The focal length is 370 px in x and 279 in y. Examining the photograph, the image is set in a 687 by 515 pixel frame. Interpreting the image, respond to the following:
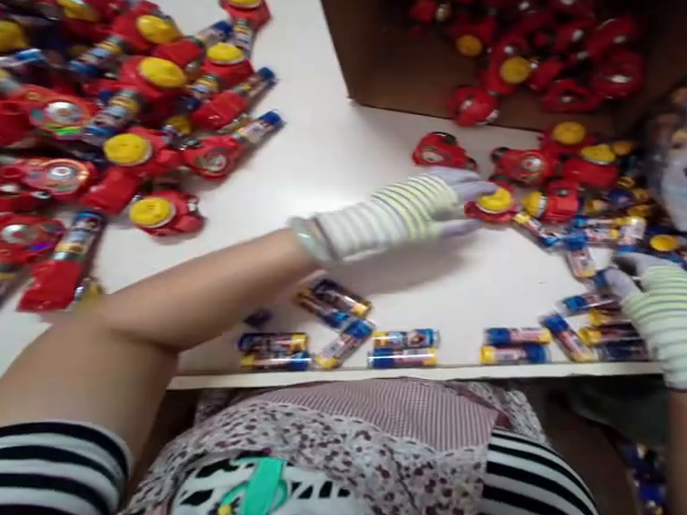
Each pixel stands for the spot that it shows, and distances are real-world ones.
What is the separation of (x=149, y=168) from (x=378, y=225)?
0.27m

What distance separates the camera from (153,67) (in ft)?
1.31

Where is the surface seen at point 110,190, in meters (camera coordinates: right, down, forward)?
(-0.236, -0.097, 0.429)

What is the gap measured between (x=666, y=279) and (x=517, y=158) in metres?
0.23

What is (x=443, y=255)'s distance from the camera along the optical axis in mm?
425

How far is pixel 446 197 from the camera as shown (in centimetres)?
30.2

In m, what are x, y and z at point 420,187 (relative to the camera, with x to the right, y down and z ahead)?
(0.069, -0.084, 0.312)

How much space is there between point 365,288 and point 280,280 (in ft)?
0.51

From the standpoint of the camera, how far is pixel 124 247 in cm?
46.7

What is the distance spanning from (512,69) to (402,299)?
1.304 feet

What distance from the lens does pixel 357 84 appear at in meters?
0.44

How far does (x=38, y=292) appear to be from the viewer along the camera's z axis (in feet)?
1.32

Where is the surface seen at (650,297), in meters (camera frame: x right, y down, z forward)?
(0.262, 0.047, 0.277)

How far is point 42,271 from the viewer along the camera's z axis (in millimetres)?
423

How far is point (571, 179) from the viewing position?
0.38m

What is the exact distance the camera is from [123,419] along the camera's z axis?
27.4 cm
